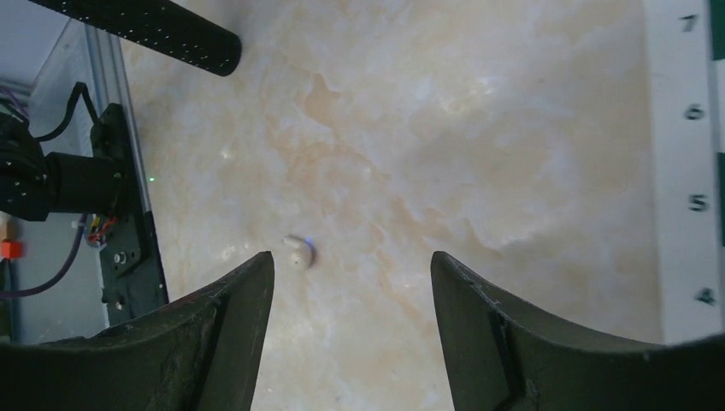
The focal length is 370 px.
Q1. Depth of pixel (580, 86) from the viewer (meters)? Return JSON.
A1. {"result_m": 0.173}

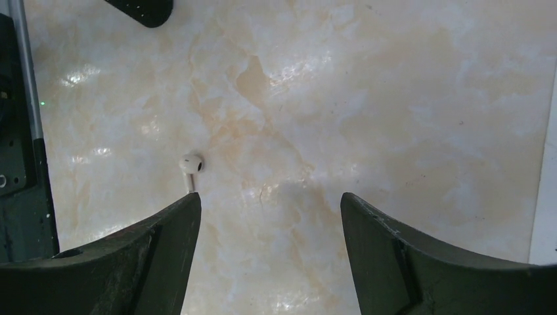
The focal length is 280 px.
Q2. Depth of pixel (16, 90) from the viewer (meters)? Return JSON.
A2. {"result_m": 0.303}

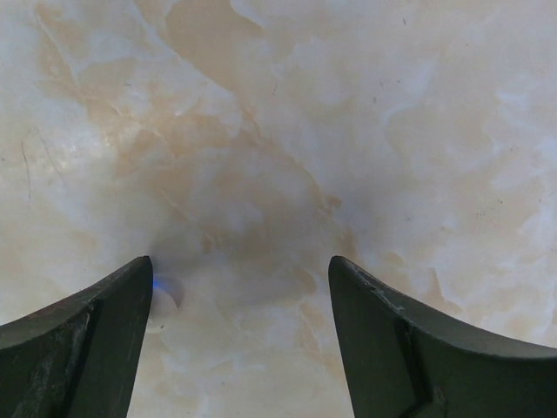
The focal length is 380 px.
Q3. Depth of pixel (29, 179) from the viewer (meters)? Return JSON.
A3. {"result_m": 0.132}

